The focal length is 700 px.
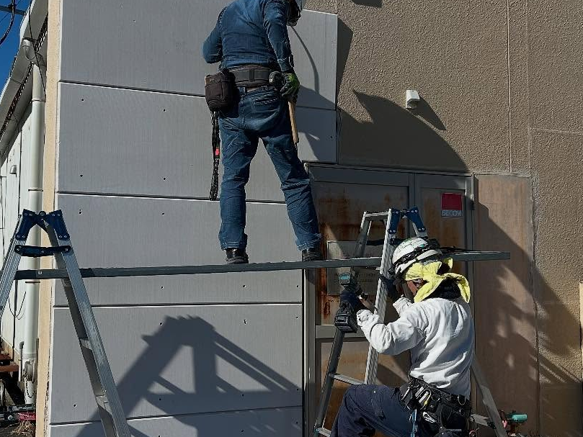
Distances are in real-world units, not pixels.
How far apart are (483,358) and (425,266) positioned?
1.83 m

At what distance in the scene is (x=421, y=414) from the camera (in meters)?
3.53

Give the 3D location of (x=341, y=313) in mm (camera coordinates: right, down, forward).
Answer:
(262, 501, 3689)

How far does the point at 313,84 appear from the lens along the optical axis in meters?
4.76

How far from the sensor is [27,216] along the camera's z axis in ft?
10.0

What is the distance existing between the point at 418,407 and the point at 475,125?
2596mm

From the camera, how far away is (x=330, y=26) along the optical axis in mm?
4825

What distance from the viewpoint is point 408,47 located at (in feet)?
16.9

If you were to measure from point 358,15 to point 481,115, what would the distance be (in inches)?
49.6

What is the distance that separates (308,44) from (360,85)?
0.51 metres

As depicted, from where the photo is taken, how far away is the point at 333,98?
4.81 m

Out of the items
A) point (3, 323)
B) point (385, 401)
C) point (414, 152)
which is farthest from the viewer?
point (3, 323)

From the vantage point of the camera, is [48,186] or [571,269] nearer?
[48,186]

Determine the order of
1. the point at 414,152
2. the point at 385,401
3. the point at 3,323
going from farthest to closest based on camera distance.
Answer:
the point at 3,323, the point at 414,152, the point at 385,401

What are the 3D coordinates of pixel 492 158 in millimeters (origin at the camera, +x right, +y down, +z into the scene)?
(1562, -471, 5425)

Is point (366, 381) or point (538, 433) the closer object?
point (366, 381)

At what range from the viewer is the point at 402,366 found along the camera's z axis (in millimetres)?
4888

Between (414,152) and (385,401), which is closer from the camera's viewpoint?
(385,401)

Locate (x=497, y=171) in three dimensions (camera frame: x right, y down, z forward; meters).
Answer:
(1.60, -0.37, 5.43)

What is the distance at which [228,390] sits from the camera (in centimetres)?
434

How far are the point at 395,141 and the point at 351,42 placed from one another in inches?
30.7

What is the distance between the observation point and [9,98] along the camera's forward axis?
1009 cm

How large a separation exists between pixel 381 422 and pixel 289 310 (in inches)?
45.1
